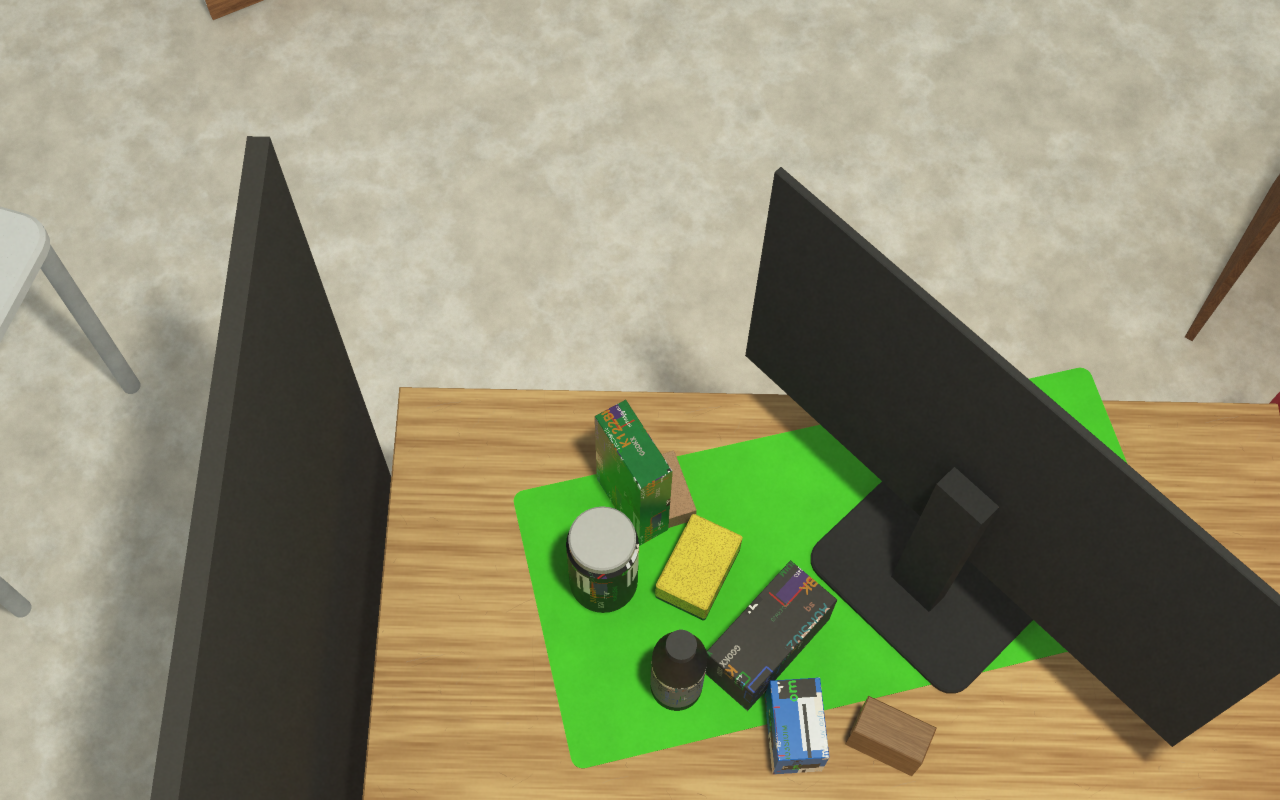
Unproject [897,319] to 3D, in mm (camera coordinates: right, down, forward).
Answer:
(223, -70, 1353)

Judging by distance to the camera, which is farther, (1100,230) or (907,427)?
(1100,230)

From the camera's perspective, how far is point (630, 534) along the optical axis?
1.571 meters

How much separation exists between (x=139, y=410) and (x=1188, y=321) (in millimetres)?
1675

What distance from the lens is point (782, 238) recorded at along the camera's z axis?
1419 millimetres

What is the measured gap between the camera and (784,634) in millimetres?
1598

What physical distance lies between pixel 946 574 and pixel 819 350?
266mm

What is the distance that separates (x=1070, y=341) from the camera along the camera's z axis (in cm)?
250.7

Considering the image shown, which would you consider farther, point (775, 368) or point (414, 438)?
point (414, 438)

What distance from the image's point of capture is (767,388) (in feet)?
8.091

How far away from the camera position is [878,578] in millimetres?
1691

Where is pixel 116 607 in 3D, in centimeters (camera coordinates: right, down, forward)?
(-77.2, 30.6, 230.5)

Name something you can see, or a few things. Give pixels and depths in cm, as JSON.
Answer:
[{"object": "box", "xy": [796, 726], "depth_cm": 156.4}, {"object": "monitor", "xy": [992, 494], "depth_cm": 143.5}]

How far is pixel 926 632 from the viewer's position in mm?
1666

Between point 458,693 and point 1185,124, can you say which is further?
point 1185,124

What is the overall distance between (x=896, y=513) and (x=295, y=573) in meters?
0.654

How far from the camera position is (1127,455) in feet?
5.796

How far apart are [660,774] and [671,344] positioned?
100.6cm
